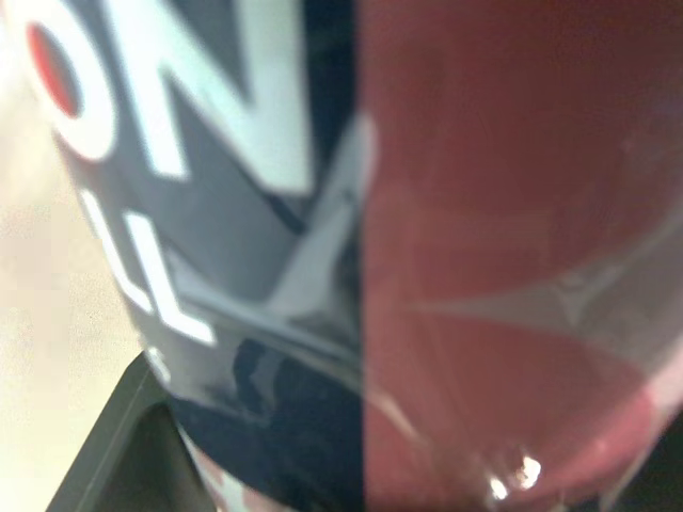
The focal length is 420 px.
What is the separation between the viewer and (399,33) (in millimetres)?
30

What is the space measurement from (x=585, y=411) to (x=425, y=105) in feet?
0.136

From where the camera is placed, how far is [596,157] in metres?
0.033

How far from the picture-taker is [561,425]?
4.9cm

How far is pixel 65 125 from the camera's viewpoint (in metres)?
0.042

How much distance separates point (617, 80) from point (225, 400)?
0.050 m

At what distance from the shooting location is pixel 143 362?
64 mm

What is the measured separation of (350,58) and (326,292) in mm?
21

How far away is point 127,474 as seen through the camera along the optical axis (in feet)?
0.181

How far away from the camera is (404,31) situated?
0.030m

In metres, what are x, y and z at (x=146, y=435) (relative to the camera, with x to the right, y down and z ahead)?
(-0.028, 0.025, 0.059)

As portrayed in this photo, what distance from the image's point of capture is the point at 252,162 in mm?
37

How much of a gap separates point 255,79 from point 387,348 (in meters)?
0.028

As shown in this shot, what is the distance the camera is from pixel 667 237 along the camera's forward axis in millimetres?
38

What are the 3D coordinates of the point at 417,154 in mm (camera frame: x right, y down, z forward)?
(6, -8, 34)

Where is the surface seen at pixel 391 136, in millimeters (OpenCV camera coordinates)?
(4, -10, 33)

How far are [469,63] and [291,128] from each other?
15 mm

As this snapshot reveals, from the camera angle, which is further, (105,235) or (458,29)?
(105,235)
